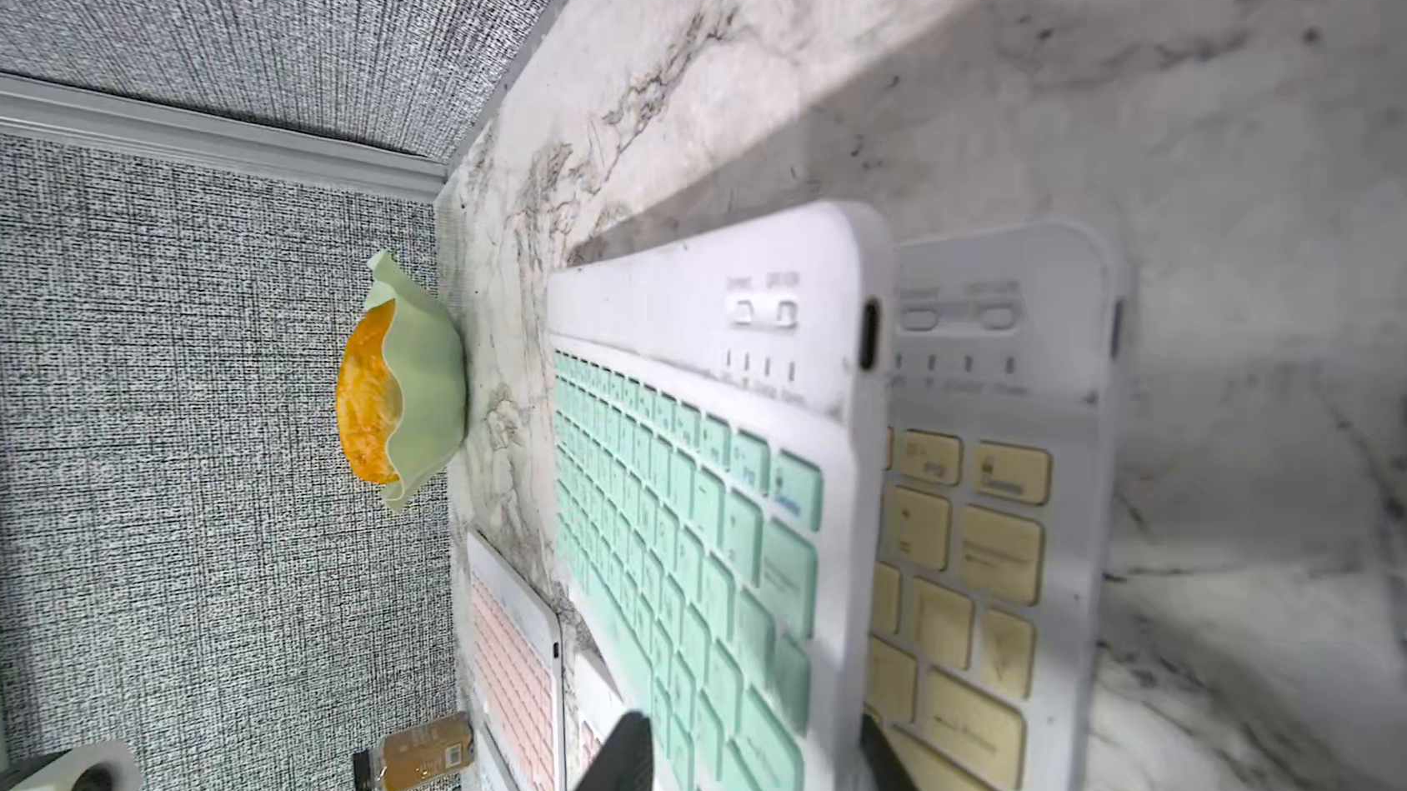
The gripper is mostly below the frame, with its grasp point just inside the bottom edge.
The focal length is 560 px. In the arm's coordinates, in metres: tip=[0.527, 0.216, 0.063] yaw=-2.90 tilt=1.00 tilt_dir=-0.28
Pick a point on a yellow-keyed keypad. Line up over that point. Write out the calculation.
Yellow-keyed keypad: at (969, 723)
Where the gripper would land: (761, 747)
Error right in the picture ≈ 0.011 m
Error up in the picture ≈ -0.005 m (measured parallel to the ground, though from here the point appears above the landing spot)
Picture right, in the arm's axes = (cos(yaw), sin(yaw)) = (cos(-2.90), sin(-2.90)) = (-0.971, -0.239)
Picture up, in the arm's axes = (-sin(yaw), cos(yaw)) = (0.239, -0.971)
Move = error right * picture right + error up * picture up = 0.011 * (-0.971, -0.239) + (-0.005) * (0.239, -0.971) = (-0.012, 0.002) m
Goal = tip + move = (0.527, 0.216) + (-0.012, 0.002) = (0.515, 0.218) m
Distance to move = sqrt((-0.012)^2 + 0.002^2) = 0.012 m
Lined up already (within 0.02 m)? 0.012 < 0.02, so yes
